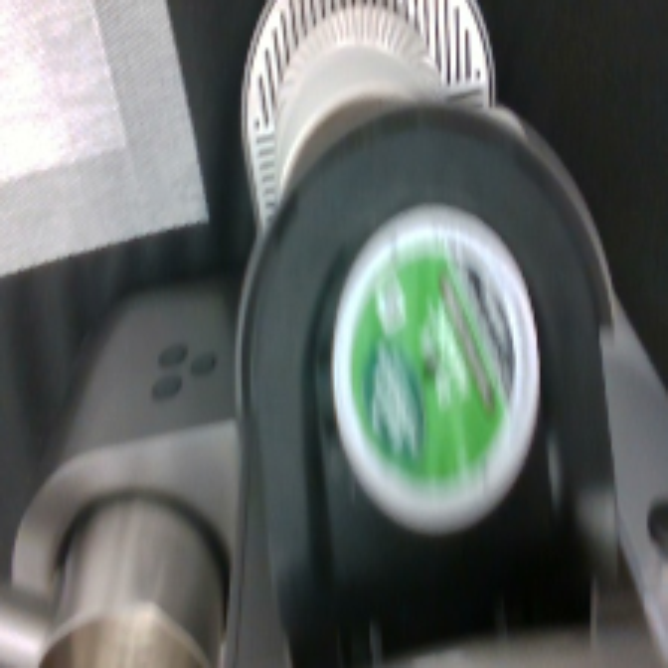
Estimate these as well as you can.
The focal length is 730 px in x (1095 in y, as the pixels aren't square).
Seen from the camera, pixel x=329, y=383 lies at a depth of 20 cm.
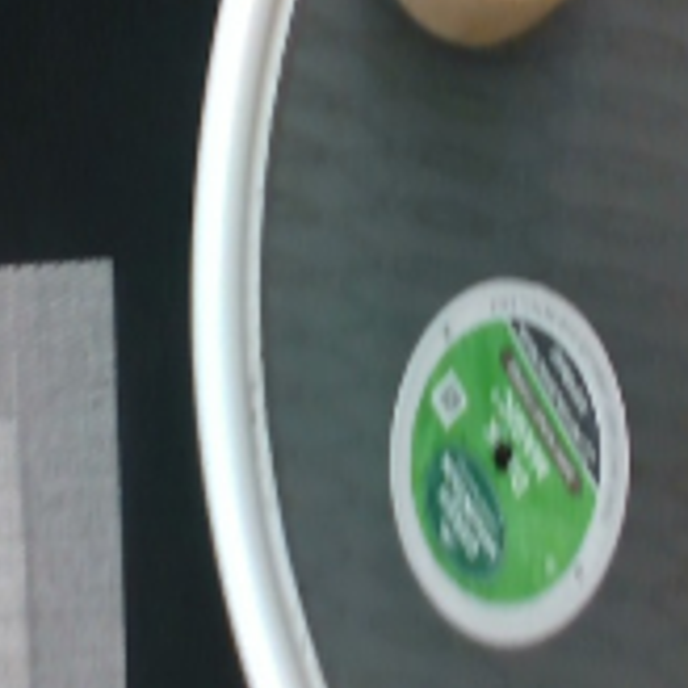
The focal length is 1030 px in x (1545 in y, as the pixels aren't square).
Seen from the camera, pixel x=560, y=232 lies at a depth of 26 cm.
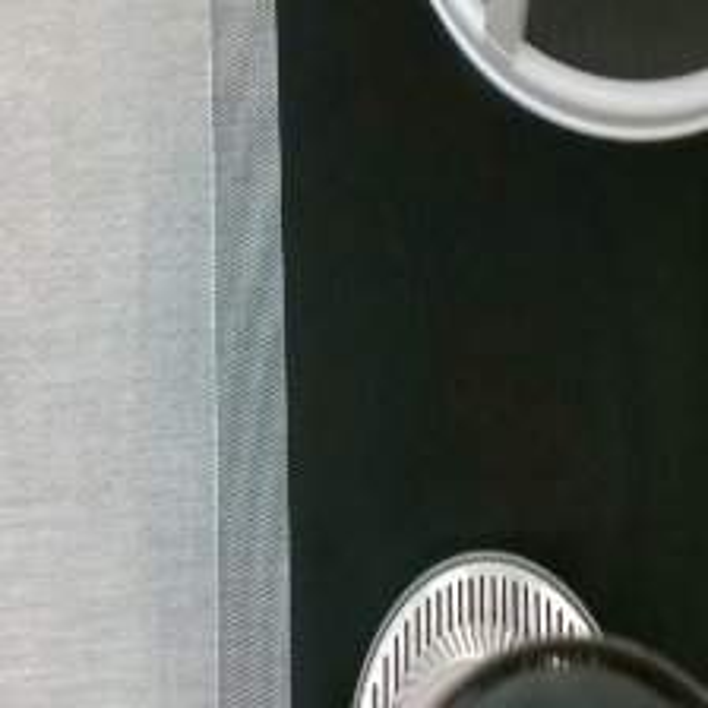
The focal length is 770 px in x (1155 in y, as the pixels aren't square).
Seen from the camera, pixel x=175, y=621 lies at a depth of 45 cm.
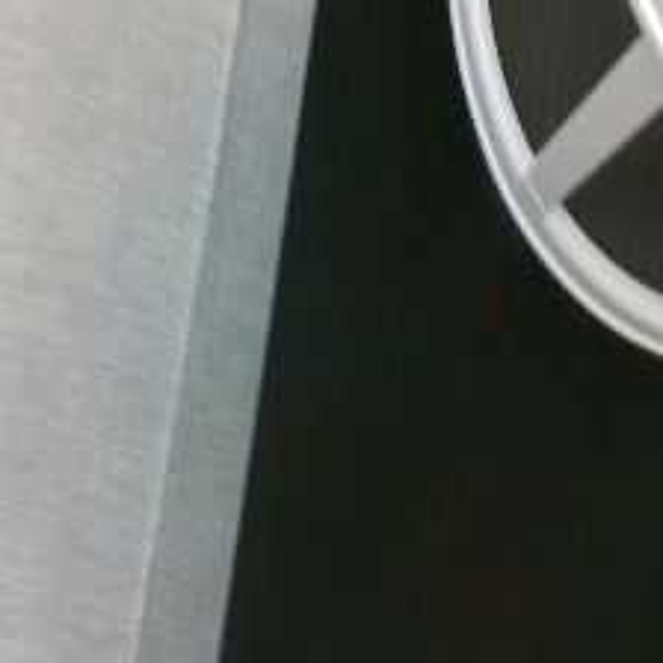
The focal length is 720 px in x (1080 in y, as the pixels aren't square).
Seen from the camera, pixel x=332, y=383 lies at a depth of 40 cm.
